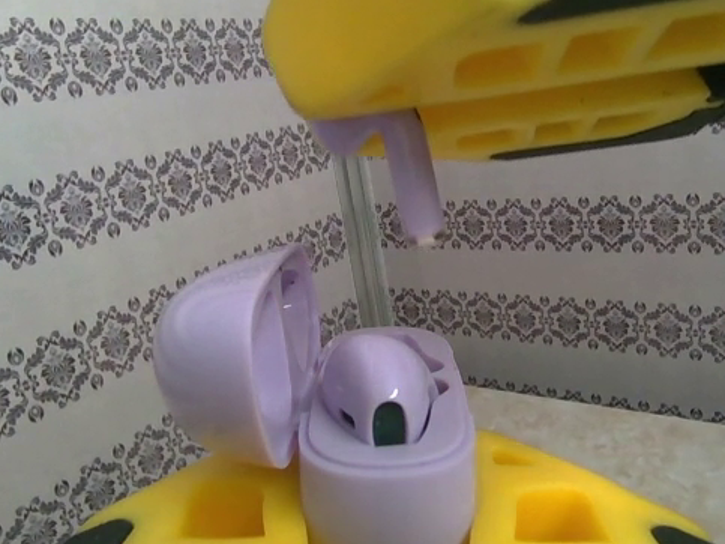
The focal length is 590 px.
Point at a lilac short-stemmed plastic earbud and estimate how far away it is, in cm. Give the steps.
Location: (377, 386)
Opposite edges: (321, 370), (429, 407)
Size in pixels = √((429 - 321)² + (407 - 370)²) = 114 px
Physical size ≈ 1.3 cm
Depth = focal length · physical size / size in pixels = 590 · 1.3 / 114 = 6.7 cm
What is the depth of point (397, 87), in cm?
7.2
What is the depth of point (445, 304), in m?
0.862
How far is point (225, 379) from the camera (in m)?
0.062
